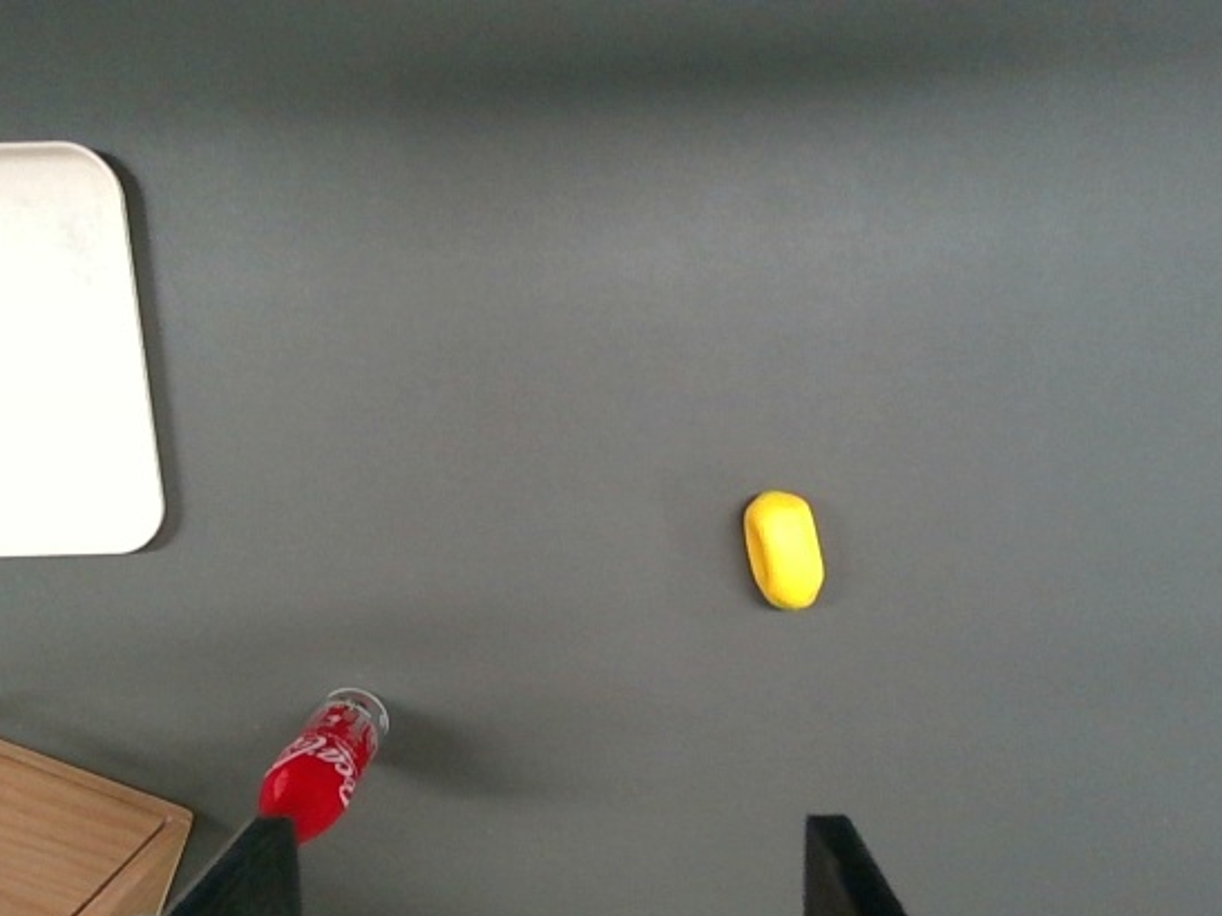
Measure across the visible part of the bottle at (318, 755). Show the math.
Real size ≈ 4.6 cm
Opposite edges: (297, 739), (356, 784)
Size in the image = √((356 - 297)² + (784 - 739)²) = 74 px
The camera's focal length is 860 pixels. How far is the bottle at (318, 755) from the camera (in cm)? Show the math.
Depth = focal length × real size / size in the image = 860 × 4.6 / 74 = 53.5 cm
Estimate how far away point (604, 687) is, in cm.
62.9
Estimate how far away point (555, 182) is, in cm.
55.7
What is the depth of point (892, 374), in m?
0.586
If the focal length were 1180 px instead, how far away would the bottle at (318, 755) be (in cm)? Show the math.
Depth = focal length × real size / size in the image = 1180 × 4.6 / 74 = 73.4 cm
